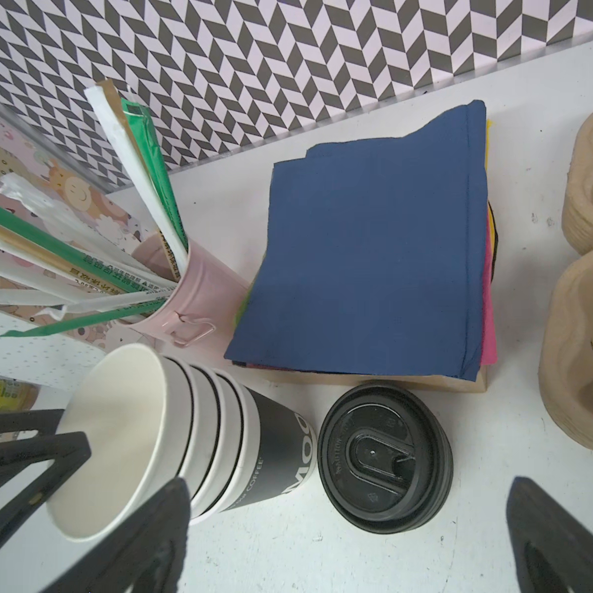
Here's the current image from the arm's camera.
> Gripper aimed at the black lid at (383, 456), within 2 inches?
no
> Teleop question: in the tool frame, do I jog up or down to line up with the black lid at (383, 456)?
down
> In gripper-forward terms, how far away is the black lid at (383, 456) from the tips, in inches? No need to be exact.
4 inches
